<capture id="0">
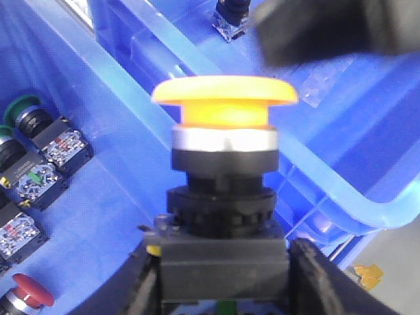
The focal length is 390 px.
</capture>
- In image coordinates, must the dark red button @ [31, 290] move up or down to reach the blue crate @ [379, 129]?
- Up
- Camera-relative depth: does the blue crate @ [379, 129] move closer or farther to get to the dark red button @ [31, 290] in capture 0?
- Closer
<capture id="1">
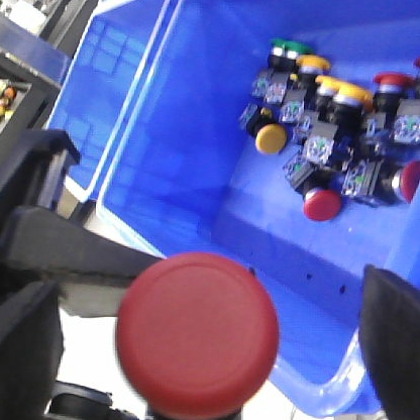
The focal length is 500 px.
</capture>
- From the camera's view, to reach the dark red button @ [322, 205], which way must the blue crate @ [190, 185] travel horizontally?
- Right
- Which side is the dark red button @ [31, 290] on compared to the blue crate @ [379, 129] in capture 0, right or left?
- Left
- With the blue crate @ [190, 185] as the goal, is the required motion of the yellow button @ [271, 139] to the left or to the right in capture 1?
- Left
